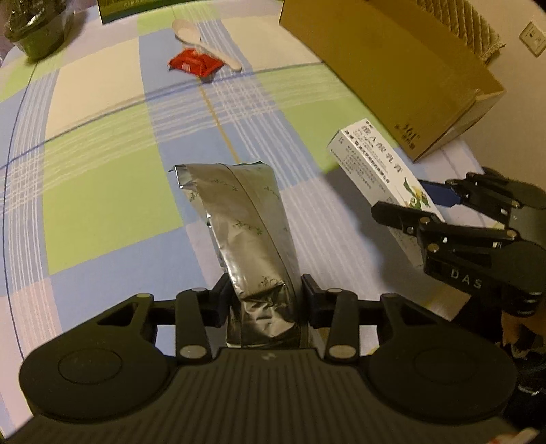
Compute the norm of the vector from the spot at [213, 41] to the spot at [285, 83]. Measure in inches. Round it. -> 5 inches.
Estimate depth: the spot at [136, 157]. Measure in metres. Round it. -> 0.22 metres.
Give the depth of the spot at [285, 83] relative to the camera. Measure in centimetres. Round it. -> 30 centimetres.
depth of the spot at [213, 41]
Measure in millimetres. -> 308 millimetres.
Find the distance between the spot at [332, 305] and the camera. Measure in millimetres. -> 99 millimetres.
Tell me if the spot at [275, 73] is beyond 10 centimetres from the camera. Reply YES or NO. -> YES.
